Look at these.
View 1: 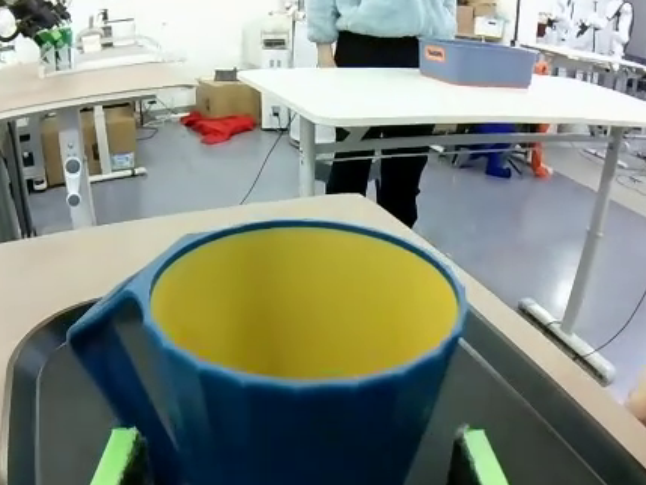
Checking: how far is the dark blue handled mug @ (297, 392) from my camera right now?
approximately 97 mm

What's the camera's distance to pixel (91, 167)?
approximately 3039 mm

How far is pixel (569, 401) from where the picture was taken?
approximately 247 mm

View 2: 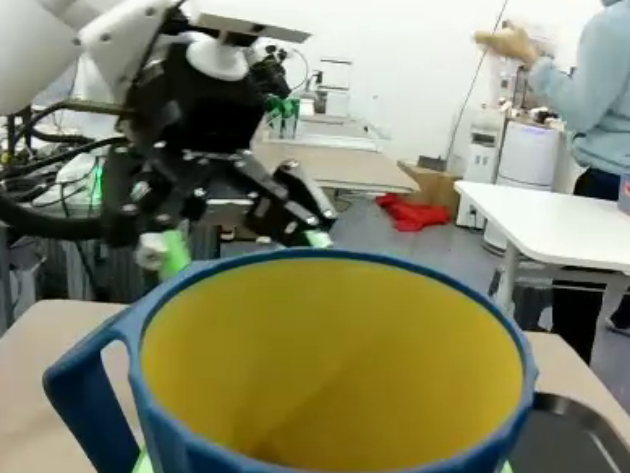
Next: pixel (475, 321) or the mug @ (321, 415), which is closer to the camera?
pixel (475, 321)

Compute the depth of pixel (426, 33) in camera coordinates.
approximately 4373 mm

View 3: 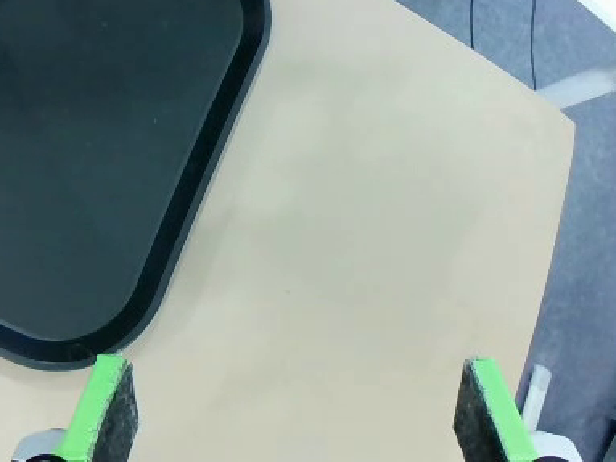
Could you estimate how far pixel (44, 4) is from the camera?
approximately 286 mm

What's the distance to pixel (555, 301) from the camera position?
approximately 1530 mm

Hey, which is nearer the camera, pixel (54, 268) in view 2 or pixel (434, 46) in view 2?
pixel (54, 268) in view 2

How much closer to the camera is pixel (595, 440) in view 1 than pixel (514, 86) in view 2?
4198 mm

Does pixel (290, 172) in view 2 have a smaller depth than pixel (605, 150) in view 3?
yes

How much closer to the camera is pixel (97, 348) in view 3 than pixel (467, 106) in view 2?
4275 mm

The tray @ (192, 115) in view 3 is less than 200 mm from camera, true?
no

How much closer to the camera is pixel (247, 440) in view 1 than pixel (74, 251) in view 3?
179 mm

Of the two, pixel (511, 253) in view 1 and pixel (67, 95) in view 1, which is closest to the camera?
pixel (67, 95) in view 1

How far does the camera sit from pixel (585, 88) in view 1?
approximately 1497 mm

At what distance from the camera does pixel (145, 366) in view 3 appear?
approximately 299 mm

